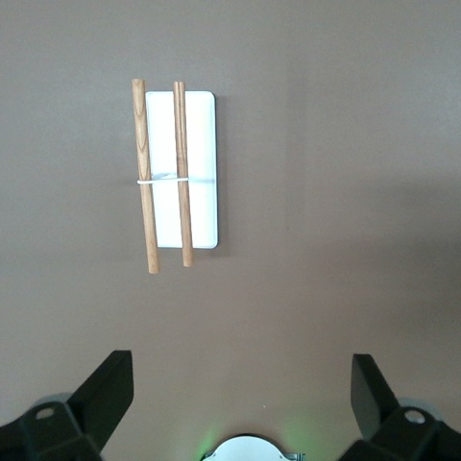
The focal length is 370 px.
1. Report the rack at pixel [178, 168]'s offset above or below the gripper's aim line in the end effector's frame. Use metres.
up 0.120 metres
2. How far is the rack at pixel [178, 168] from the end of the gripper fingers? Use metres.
0.368 metres
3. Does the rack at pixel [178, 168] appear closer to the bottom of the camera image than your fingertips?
no
